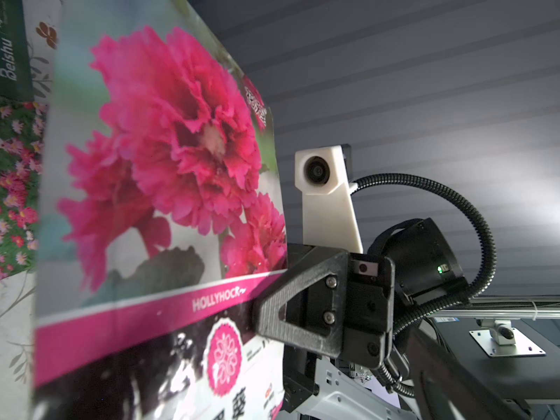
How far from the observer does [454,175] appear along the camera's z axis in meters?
0.45

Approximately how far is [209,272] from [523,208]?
62.4cm

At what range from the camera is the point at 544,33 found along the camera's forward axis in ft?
1.07

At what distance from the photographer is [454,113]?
0.40 m

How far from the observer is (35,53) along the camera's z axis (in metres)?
0.19

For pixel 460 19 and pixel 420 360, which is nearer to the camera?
pixel 420 360

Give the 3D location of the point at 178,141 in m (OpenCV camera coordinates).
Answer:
(-0.034, -0.021, 0.080)

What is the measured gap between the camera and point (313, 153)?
0.17 metres

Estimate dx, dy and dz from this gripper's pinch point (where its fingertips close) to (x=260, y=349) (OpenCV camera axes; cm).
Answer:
(-1.2, 1.2, 1.7)

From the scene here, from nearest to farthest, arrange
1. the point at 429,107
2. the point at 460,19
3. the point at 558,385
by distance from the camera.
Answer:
the point at 460,19 → the point at 429,107 → the point at 558,385

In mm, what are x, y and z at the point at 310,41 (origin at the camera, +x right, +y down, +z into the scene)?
(52, -265, 394)

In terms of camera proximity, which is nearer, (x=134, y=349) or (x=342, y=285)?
(x=134, y=349)

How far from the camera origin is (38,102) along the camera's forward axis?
0.627ft

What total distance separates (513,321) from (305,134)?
0.75 meters

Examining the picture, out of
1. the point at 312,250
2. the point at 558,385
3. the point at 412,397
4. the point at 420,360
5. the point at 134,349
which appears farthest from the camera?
the point at 558,385

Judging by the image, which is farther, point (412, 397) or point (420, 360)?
point (412, 397)

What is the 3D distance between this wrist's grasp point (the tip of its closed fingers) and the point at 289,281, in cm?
3.6

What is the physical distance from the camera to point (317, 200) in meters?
0.18

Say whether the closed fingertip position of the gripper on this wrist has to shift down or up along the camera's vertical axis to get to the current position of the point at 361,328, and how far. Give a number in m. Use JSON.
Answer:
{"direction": "down", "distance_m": 0.028}

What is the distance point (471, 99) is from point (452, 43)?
9.1 centimetres

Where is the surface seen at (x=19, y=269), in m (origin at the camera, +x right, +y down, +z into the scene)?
(-0.185, 0.040, 0.172)

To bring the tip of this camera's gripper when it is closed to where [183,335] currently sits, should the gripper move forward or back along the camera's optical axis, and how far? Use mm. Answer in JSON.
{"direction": "back", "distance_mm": 21}

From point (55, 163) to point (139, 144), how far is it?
0.064 feet

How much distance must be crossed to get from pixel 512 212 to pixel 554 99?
0.20 m

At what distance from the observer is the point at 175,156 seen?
0.08m

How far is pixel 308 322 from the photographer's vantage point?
0.532 ft

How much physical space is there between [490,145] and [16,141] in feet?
2.03
